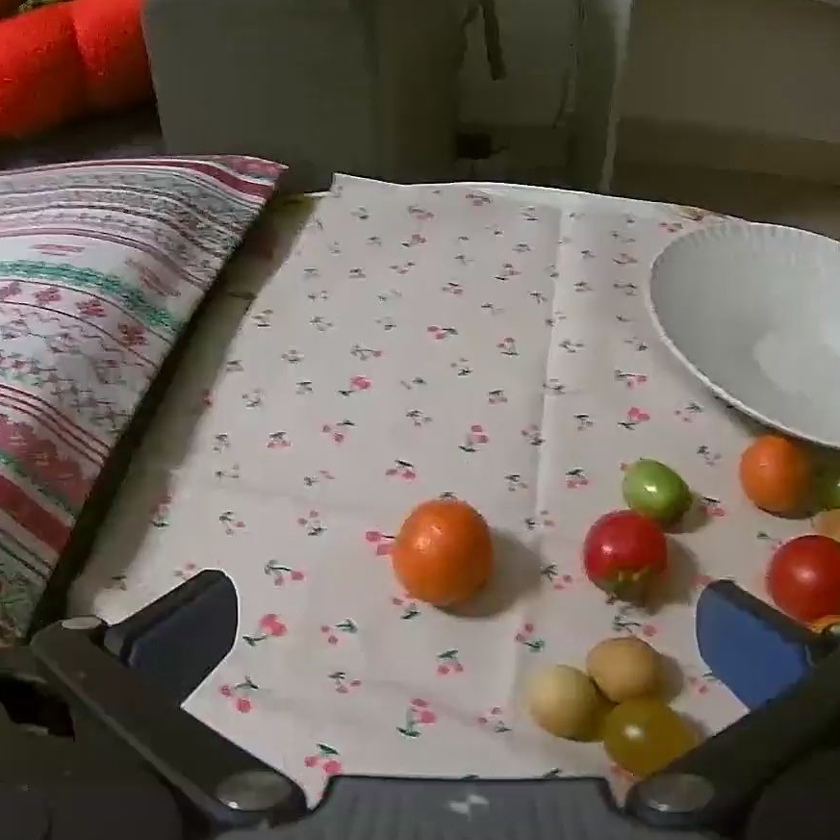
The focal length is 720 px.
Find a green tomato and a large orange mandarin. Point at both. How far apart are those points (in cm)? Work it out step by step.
Green tomato: pixel (651, 491), depth ≈ 31.3 cm
Large orange mandarin: pixel (443, 547), depth ≈ 27.3 cm
Difference in the image plane ≈ 9.4 cm
Depth difference = 31.3 − 27.3 = 4.0 cm
Straight-line distance = √(difference in the image plane² + depth difference²) = √(9.4² + 4.0²) = 10.2 cm
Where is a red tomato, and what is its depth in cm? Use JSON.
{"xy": [812, 569], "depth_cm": 26.7}
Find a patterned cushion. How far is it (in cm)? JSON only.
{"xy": [26, 304], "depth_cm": 33.3}
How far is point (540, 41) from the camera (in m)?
1.204
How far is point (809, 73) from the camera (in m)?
1.242
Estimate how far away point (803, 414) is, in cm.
35.8
